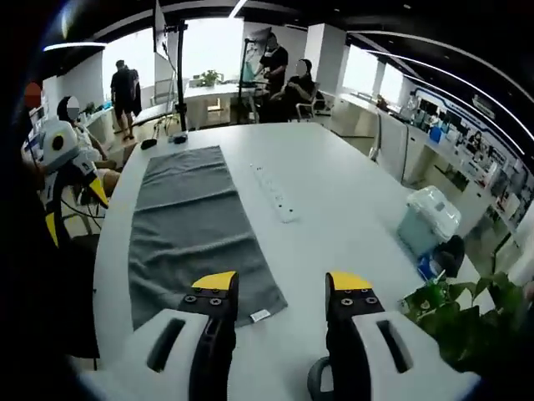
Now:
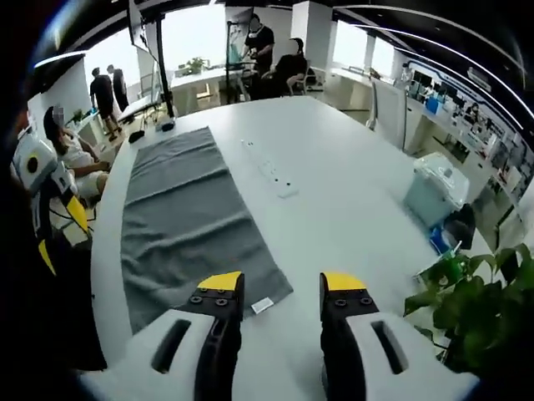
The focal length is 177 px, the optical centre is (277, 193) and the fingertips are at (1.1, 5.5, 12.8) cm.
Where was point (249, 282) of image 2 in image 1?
[250, 295]
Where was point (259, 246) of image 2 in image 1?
[260, 264]
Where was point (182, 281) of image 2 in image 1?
[187, 288]
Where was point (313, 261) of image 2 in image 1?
[308, 281]
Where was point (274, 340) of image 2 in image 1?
[269, 349]
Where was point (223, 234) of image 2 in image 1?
[229, 250]
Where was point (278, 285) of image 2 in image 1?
[275, 300]
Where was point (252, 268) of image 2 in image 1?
[253, 283]
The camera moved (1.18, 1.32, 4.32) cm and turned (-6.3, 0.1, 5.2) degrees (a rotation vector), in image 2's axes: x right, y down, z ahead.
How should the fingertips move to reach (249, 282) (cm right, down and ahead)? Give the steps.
Same point in image 1: (250, 295)
Lens distortion: large, but it has little effect on this depth
Without the rotation = (250, 295) rotated by (6.3, -0.1, -5.2) degrees = (259, 272)
Shift in x = 259 - 249 = 10 px
Pixels from centre = 259 - 277 = -18 px
Depth = (focal length * move right - pixels from centre * move ahead) / shift = (177 * 1.18 - (-18) * 4.32) / 10 = (208.86 - (-77.76)) / 10 = 286.62 / 10 = 28.7 cm
Right of the camera ~ -4.9 cm
Down from the camera ~ 16.1 cm
Offset = (right, down, depth) - fingertips = (-4.9, 16.1, 28.7) - (1.1, 5.5, 12.8) = (-6.0, 10.6, 15.9) cm
Between the fingers? no
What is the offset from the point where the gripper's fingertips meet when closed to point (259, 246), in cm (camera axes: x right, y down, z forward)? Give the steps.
Same point in image 1: (260, 264)
Lens distortion: small
Without the rotation = (260, 264) rotated by (6.3, -0.1, -5.2) degrees = (266, 244)
Shift in x = 266 - 259 = 7 px, too small to triangulate
Depth ~ 32.9 cm
Right of the camera ~ -3.5 cm
Down from the camera ~ 10.1 cm
Offset = (right, down, depth) - fingertips = (-3.5, 10.1, 32.9) - (1.1, 5.5, 12.8) = (-4.6, 4.6, 20.1) cm
Between the fingers? no
